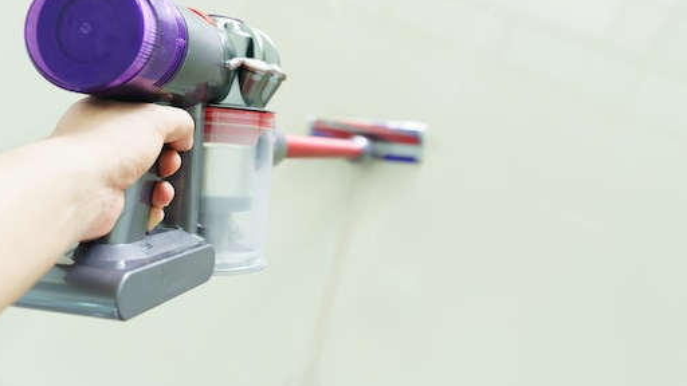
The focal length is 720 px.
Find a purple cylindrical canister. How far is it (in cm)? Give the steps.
Position in the image: (122, 39)
Edge pixels: (28, 12), (227, 74)
Apparent size = √((227 − 28)² + (74 − 12)²) = 208 px
Physical size ≈ 13.5 cm
Distance = focal length × physical size / apparent size = 720 × 13.5 / 208 = 46.7 cm
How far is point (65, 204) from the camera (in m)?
0.427
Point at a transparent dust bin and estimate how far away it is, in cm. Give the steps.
Position in the image: (236, 186)
Edge pixels: (235, 272), (238, 109)
Apparent size = √((238 − 235)² + (272 − 109)²) = 163 px
Physical size ≈ 13.7 cm
Distance = focal length × physical size / apparent size = 720 × 13.7 / 163 = 60.5 cm
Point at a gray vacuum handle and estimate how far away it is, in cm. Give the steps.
Position in the image: (133, 212)
Edge pixels: (118, 243), (156, 166)
Apparent size = √((156 − 118)² + (243 − 166)²) = 86 px
Physical size ≈ 6.0 cm
Distance = focal length × physical size / apparent size = 720 × 6.0 / 86 = 50.2 cm
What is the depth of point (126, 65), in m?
0.459
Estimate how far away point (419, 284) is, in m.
0.885
